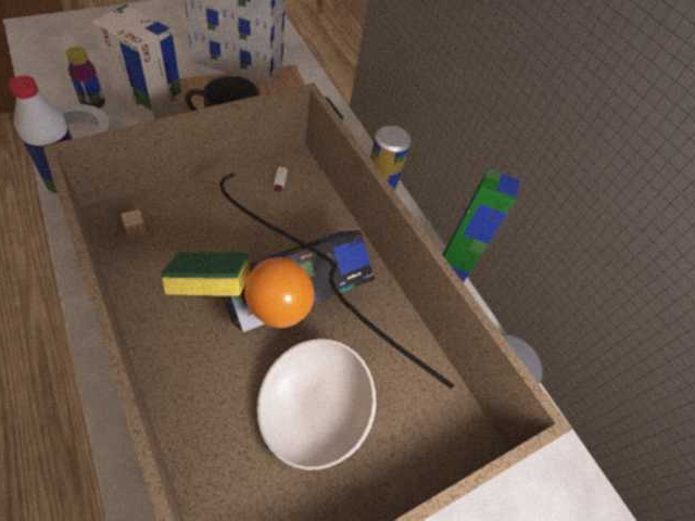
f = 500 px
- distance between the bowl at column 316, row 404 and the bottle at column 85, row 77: 25.6 inches
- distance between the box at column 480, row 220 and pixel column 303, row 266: 8.9 inches
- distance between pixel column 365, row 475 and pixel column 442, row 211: 33.6 inches
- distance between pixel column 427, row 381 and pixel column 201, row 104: 24.7 inches
